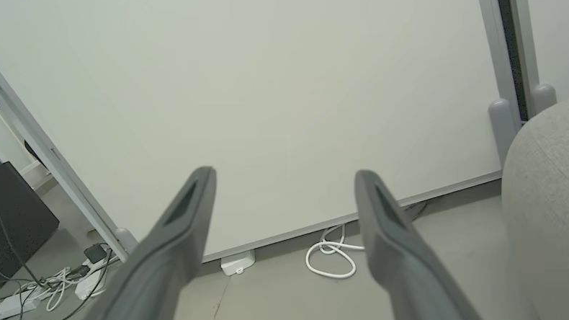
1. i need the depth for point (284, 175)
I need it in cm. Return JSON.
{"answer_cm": 82.3}
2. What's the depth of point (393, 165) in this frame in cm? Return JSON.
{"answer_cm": 77.8}
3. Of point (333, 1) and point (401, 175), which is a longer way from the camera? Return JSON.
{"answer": "point (401, 175)"}
